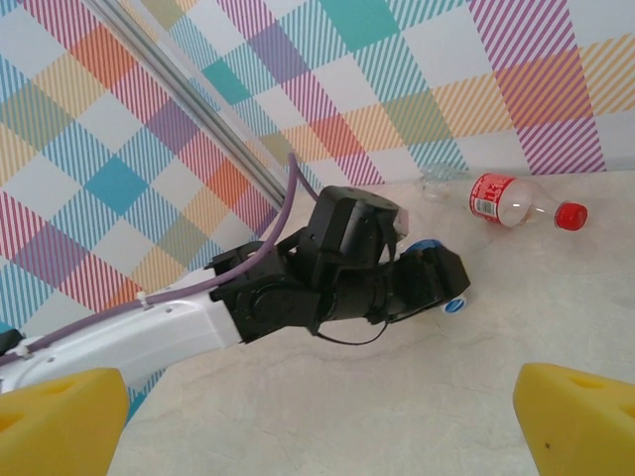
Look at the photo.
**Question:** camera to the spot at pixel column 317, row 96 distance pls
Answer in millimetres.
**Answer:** 658 millimetres

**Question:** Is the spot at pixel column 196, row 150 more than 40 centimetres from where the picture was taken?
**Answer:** yes

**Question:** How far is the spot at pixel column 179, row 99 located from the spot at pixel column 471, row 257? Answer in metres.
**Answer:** 0.674 metres

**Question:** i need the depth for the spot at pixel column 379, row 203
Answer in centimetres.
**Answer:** 33.6 centimetres

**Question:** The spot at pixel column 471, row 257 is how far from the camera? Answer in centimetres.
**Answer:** 51.5 centimetres

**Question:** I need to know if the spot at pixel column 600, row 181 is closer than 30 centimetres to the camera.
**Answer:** no

